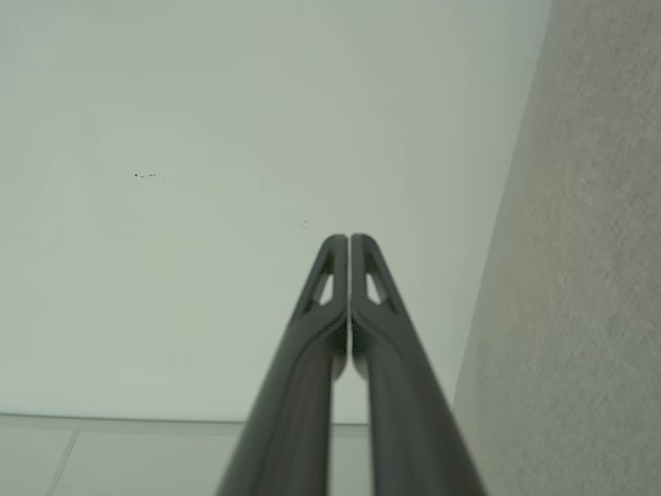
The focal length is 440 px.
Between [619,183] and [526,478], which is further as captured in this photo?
[526,478]

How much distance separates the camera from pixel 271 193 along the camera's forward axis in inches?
26.04

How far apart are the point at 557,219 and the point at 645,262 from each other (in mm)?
94

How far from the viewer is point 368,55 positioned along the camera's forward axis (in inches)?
22.16

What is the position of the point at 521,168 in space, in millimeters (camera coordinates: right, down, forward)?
(165, -69, 371)

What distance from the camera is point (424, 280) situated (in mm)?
763

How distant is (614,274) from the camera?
0.740 ft

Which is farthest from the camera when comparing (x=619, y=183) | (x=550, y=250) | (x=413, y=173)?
(x=413, y=173)

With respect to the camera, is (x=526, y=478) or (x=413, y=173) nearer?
(x=526, y=478)

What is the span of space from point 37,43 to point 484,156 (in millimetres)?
619

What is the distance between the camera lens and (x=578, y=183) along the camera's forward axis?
0.863 feet

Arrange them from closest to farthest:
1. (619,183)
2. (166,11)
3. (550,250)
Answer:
1. (619,183)
2. (550,250)
3. (166,11)

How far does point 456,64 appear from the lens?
0.56m

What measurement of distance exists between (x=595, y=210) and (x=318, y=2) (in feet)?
1.43

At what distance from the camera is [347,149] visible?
641mm

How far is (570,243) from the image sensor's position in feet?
0.90

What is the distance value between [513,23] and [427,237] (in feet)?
1.11

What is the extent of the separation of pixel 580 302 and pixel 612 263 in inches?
1.59

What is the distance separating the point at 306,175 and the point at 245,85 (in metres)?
0.15

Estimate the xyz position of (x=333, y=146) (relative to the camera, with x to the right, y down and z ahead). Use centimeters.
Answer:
(0.4, -15.0, 64.0)

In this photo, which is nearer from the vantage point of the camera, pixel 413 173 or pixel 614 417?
pixel 614 417

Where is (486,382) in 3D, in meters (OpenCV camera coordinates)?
(0.165, 0.142, 0.466)

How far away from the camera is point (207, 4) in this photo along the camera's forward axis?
1.766 feet
